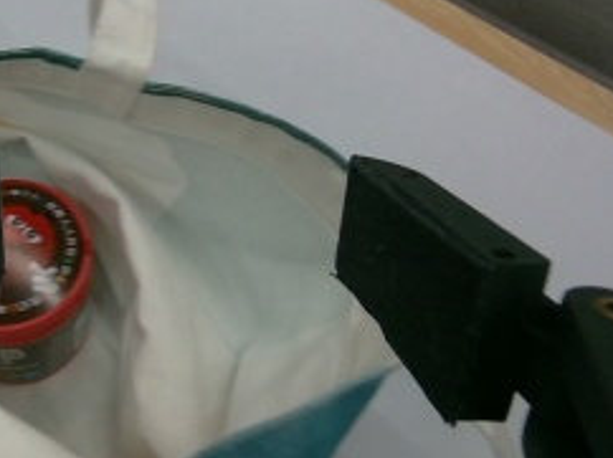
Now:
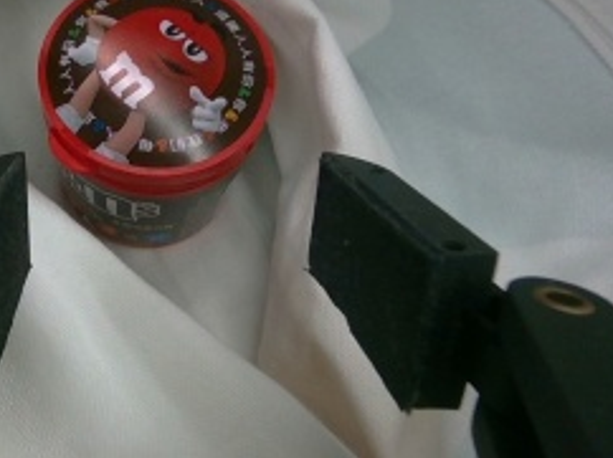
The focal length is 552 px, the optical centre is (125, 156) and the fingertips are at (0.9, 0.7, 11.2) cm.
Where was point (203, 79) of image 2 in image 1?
[40, 255]
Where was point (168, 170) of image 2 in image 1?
[19, 325]
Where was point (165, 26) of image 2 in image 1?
[11, 219]
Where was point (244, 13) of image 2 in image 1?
[67, 202]
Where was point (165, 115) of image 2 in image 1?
[15, 284]
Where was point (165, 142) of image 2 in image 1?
[16, 305]
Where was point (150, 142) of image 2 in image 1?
[4, 306]
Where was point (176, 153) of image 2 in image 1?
[24, 311]
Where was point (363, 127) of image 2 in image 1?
[158, 276]
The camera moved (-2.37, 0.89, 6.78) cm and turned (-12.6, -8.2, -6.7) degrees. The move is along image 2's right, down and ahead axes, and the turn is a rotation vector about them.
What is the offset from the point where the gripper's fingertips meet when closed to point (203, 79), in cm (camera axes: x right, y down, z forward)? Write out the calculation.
Match in image 1: (40, 255)
Lens distortion: small
Corrected for the turn = (40, 255) rotated by (12.6, 8.2, 6.7) degrees = (117, 126)
Disparity in x = 117 - 203 = -86 px
Pixels from centre = 117 - 125 = -8 px
Depth = (focal length * move right - pixels from centre * move ahead) / disparity = (552 * (-2.37) - (-8) * 6.78) / (-86) = (-1308.24 - (-54.24)) / (-86) = -1254 / (-86) = 14.6 cm
Right of the camera = (x - centre x) * depth / focal length = (203 - 125) * 14.6 / 552 = 2.1 cm
Down from the camera = (y - centre y) * depth / focal length = (79 - 156) * 14.6 / 552 = -2.0 cm
Offset = (right, down, depth) - fingertips = (2.1, -2.0, 14.6) - (0.9, 0.7, 11.2) = (1.2, -2.7, 3.4) cm
Is that point where the fingertips would close? no
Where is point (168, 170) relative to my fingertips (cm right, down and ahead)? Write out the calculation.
Match in image 1: (19, 325)
Lens distortion: small
Corrected for the turn = (19, 325) rotated by (12.6, 8.2, 6.7) degrees = (91, 189)
Disparity in x = 91 - 168 = -77 px
Pixels from centre = 91 - 125 = -34 px
Depth = (focal length * move right - pixels from centre * move ahead) / disparity = (552 * (-2.37) - (-34) * 6.78) / (-77) = (-1308.24 - (-230.52)) / (-77) = -1077.72 / (-77) = 14.0 cm
Right of the camera = (x - centre x) * depth / focal length = (168 - 125) * 14.0 / 552 = 1.1 cm
Down from the camera = (y - centre y) * depth / focal length = (170 - 156) * 14.0 / 552 = 0.4 cm
Offset = (right, down, depth) - fingertips = (1.1, 0.4, 14.0) - (0.9, 0.7, 11.2) = (0.2, -0.3, 2.8) cm
Is that point where the fingertips would close? no
